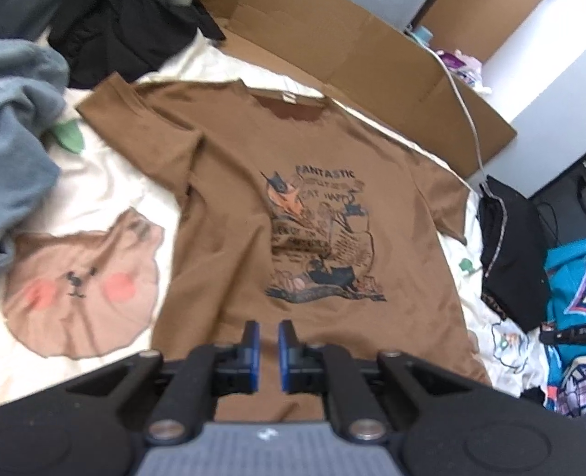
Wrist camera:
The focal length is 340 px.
### In terms of distance from the camera, does the surface at (506,16) exceed the surface at (293,222)? (yes/no)
Yes

### In terms of distance from the camera, does the surface at (473,163) exceed the surface at (198,63)? (yes/no)
Yes

### In terms of distance from the camera, does the surface at (548,332) exceed the surface at (469,347)? (yes/no)
Yes

### Depth reading at the surface at (544,292)? Roughly is fine.
63 cm

### I need the actual distance from the surface at (198,63) to the surface at (293,222), not the on-screen one. Roughly is fine.
35 cm

### Find the distance between the surface at (473,163) and the surface at (544,292). Roughly is fine.
36 cm

### what's the real distance the surface at (469,347) to the surface at (548,332)
Roughly is fine.
35 cm

